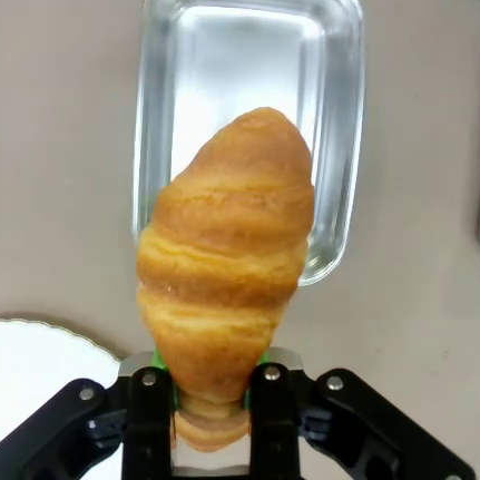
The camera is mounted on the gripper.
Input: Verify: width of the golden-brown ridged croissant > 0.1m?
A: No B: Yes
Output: A
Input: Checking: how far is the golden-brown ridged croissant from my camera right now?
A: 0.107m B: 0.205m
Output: A
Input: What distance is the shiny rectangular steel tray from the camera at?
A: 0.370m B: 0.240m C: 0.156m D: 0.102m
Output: B
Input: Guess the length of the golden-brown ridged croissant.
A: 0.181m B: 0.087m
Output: B
